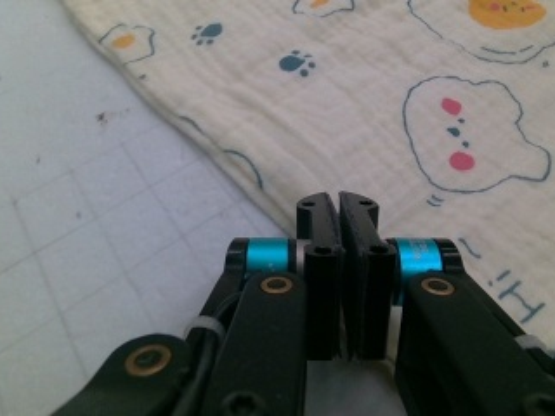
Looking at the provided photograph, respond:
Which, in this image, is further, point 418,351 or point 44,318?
point 44,318

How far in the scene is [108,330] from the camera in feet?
0.355

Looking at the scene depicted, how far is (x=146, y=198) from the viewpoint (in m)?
0.131

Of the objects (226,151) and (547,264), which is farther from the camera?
(226,151)

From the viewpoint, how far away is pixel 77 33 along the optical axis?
7.17 inches

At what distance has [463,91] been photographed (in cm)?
14.8

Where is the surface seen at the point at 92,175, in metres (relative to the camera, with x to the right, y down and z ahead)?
(-0.065, -0.011, 0.137)

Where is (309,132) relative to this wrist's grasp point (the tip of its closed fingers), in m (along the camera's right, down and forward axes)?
(-0.003, -0.036, 0.029)

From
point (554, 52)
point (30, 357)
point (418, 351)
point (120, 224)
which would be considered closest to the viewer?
point (418, 351)

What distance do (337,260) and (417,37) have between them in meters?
0.138

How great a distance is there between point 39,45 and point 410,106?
0.170 meters

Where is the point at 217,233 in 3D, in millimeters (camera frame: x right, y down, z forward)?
(-19, 8, 122)

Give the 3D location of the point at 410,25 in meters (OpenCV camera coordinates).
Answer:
(0.062, -0.085, 0.172)

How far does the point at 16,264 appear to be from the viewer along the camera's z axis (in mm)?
121

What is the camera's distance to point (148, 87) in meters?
0.159

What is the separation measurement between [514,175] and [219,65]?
0.409 feet

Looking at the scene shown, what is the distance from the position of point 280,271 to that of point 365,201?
0.097 ft

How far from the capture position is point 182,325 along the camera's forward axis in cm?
10.8

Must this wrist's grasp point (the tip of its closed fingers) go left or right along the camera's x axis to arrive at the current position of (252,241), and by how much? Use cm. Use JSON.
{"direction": "left", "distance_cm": 2.1}

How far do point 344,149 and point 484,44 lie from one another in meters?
0.089

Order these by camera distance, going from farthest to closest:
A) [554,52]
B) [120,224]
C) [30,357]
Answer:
[554,52] → [120,224] → [30,357]

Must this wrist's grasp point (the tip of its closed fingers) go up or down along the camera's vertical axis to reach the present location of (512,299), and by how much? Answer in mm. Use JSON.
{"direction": "down", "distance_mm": 19}

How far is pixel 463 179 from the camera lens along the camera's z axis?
126 millimetres

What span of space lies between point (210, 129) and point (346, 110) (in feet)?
0.173

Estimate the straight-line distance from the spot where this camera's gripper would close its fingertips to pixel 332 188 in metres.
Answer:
0.021

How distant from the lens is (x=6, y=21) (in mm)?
190
